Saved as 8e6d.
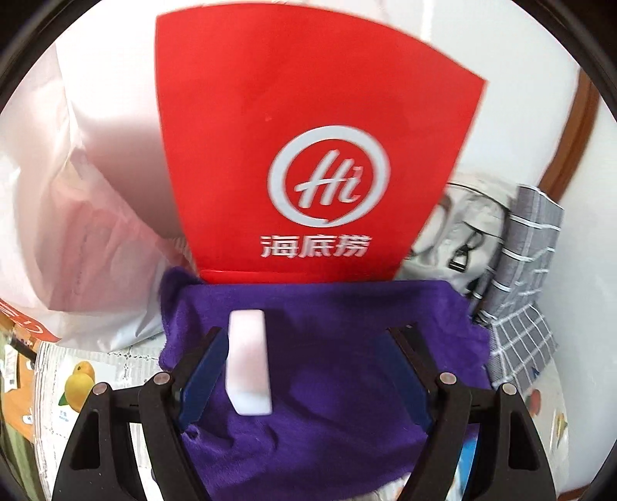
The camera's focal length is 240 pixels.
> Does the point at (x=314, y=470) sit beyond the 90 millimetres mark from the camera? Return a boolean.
true
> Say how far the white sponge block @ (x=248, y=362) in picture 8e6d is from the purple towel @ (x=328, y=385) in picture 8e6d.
around 92 millimetres
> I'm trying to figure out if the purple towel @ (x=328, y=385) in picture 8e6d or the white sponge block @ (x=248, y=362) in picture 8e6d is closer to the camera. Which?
the white sponge block
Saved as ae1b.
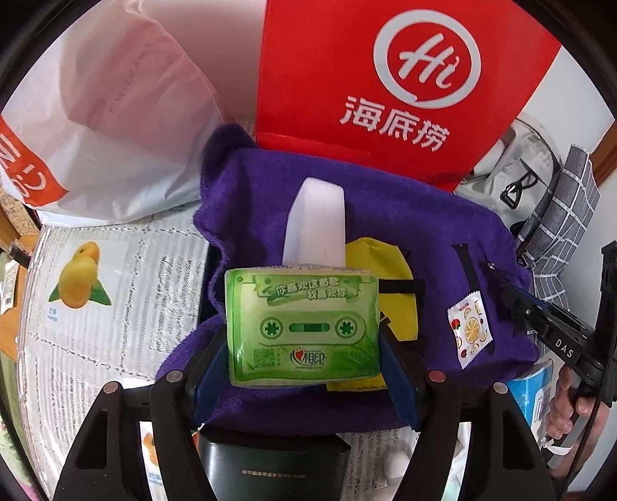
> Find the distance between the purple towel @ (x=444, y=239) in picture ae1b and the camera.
around 233 millimetres
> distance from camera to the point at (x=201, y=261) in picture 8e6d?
around 207 millimetres
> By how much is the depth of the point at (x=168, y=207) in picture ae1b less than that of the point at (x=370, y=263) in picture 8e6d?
68 millimetres
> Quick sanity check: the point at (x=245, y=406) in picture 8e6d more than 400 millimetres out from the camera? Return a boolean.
false
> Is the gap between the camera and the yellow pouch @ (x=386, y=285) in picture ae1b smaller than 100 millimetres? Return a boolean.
false
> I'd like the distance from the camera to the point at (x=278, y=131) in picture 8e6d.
around 124 millimetres
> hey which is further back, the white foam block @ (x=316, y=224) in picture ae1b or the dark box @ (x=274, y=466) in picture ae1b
the white foam block
